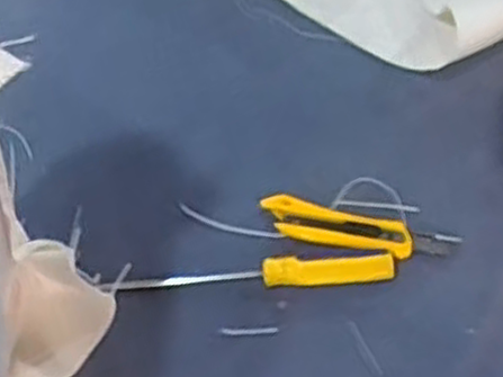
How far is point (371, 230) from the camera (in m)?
0.76
